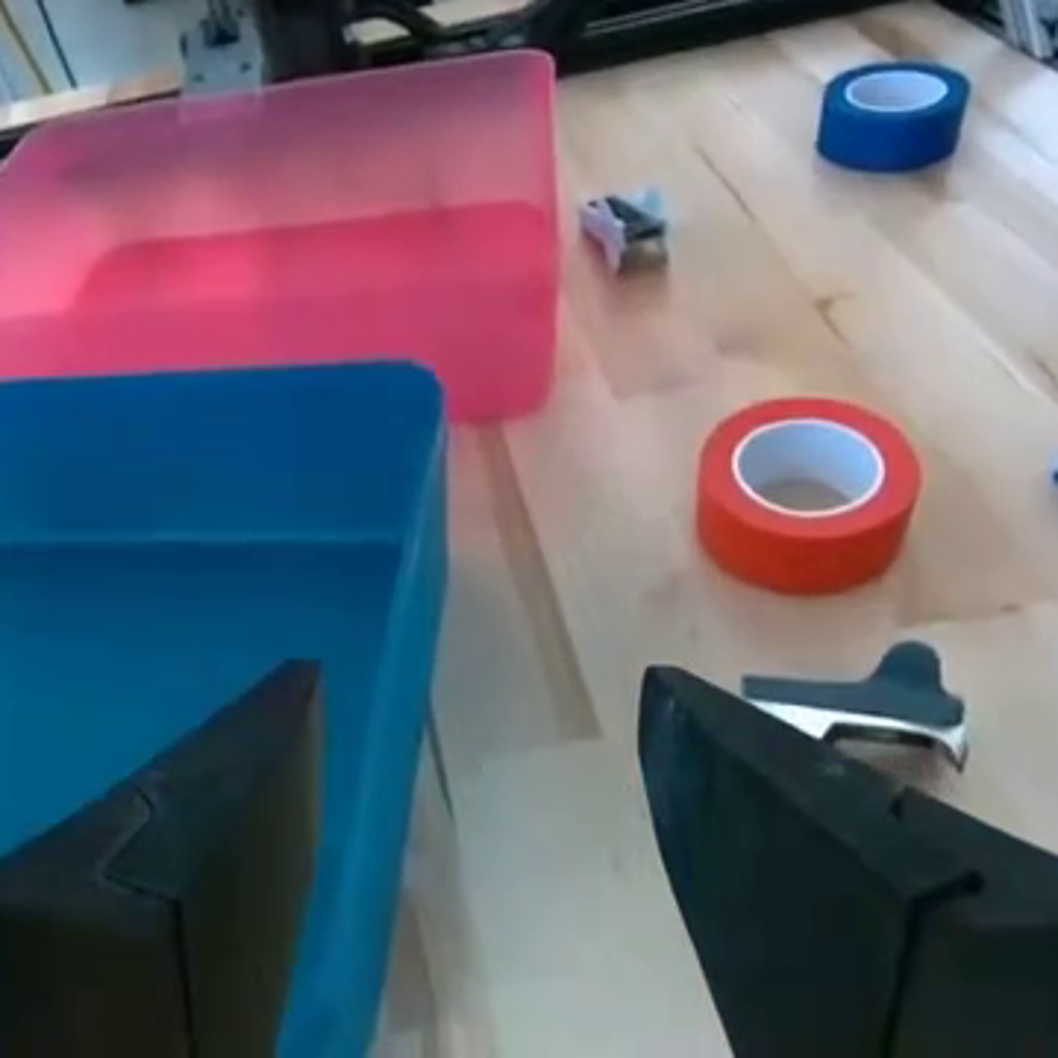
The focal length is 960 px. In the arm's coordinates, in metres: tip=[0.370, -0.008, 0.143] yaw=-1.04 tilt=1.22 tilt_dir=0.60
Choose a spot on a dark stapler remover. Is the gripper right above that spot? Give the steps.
Dark stapler remover: at (868, 700)
Where the gripper would land: below the picture
Offset right in the picture ≈ 0.084 m
Offset up in the picture ≈ 0.077 m
Picture right, in the arm's axes = (cos(yaw), sin(yaw)) = (cos(-1.04), sin(-1.04)) = (0.506, -0.862)
Picture up, in the arm's axes = (-sin(yaw), cos(yaw)) = (0.862, 0.506)
Move = offset right × picture right + offset up × picture up = 0.084 × (0.506, -0.862) + 0.077 × (0.862, 0.506) = (0.109, -0.033) m
New position = tip + move = (0.370, -0.008) + (0.109, -0.033) = (0.479, -0.041) m
Distance to move = √(0.109² + (-0.033)²) = 0.114 m
Lined up (within 0.02 m)? 0.114 ≥ 0.02, so no
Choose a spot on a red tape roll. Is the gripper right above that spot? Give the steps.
Red tape roll: at (806, 492)
Where the gripper would land: below the picture
Offset right in the picture ≈ 0.096 m
Offset up in the picture ≈ 0.159 m
Picture right, in the arm's axes = (cos(yaw), sin(yaw)) = (cos(-1.04), sin(-1.04)) = (0.506, -0.862)
Picture up, in the arm's axes = (-sin(yaw), cos(yaw)) = (0.862, 0.506)
Move = offset right × picture right + offset up × picture up = 0.096 × (0.506, -0.862) + 0.159 × (0.862, 0.506) = (0.186, -0.002) m
New position = tip + move = (0.370, -0.008) + (0.186, -0.002) = (0.556, -0.010) m
Distance to move = √(0.186² + (-0.002)²) = 0.186 m
Lined up (within 0.02 m)? 0.186 ≥ 0.02, so no
